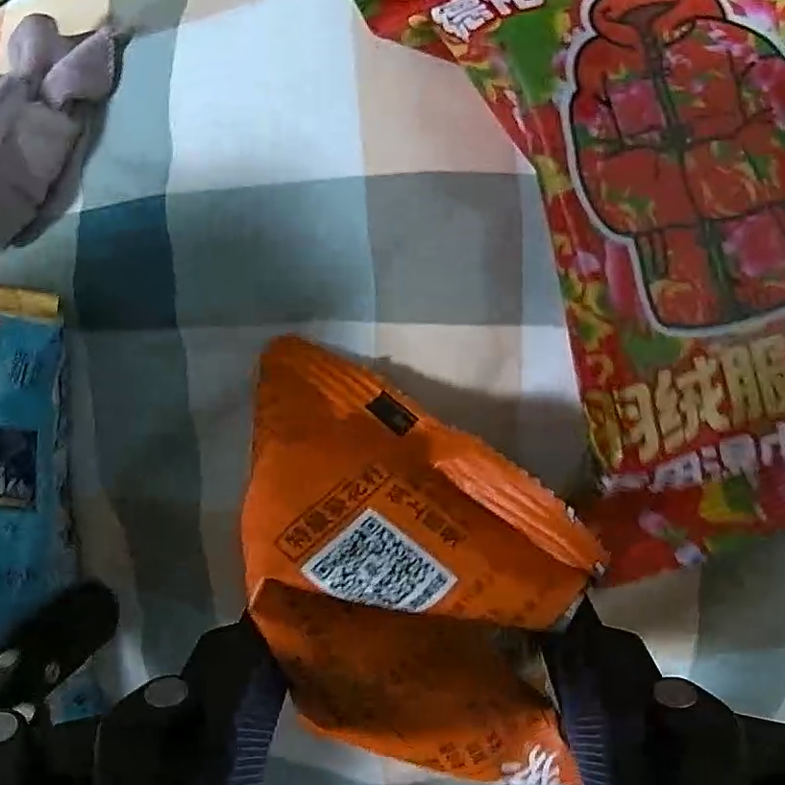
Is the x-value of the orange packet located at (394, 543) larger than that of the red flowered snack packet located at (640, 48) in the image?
no
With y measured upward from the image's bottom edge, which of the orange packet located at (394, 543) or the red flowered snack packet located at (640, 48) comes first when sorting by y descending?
the red flowered snack packet
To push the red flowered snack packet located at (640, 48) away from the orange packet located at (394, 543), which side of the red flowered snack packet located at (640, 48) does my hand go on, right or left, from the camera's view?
left
